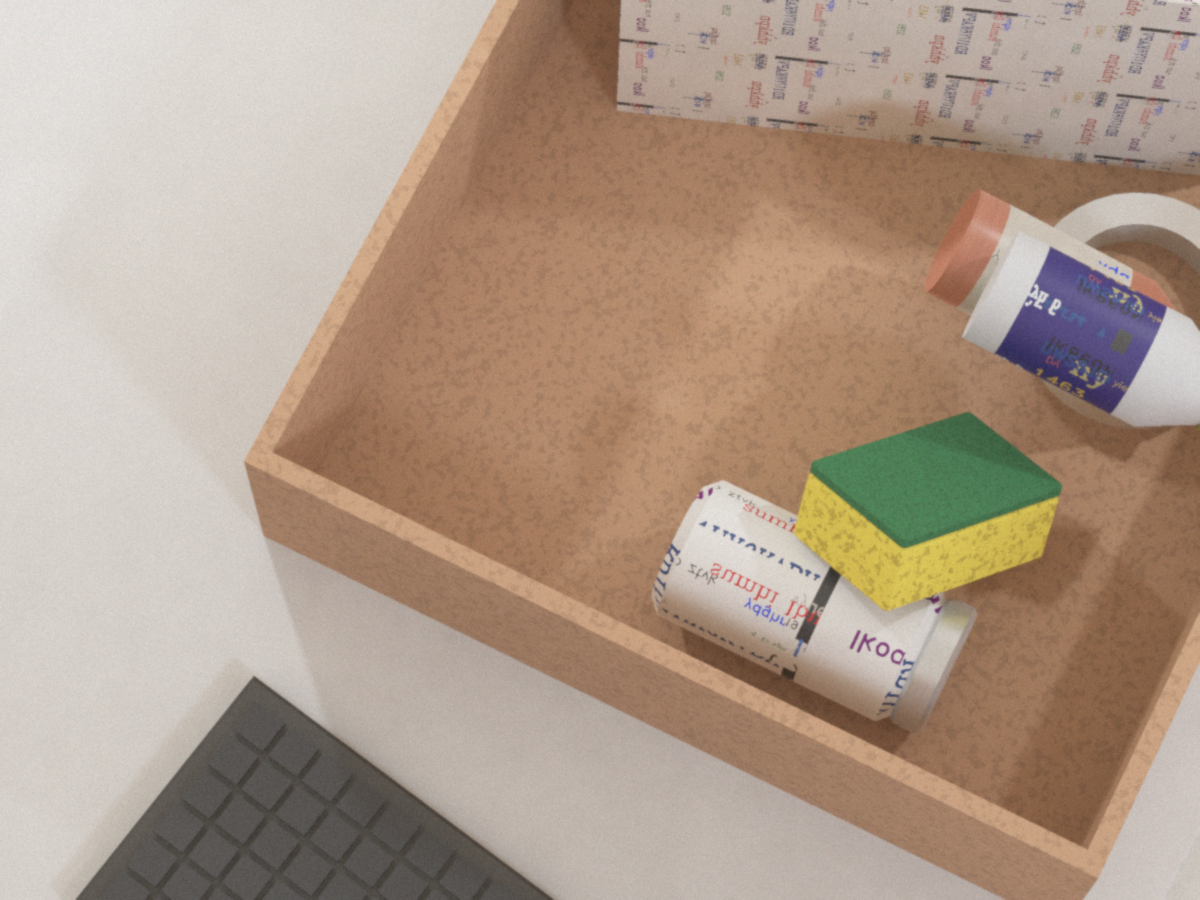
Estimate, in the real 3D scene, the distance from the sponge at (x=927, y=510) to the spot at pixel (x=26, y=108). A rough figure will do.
~0.5 m
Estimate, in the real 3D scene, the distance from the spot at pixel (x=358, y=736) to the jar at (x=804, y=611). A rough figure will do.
~0.2 m
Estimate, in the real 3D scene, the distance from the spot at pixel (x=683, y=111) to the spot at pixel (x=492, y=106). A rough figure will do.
~0.1 m
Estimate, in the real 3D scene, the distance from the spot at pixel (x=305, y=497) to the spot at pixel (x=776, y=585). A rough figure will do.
~0.2 m
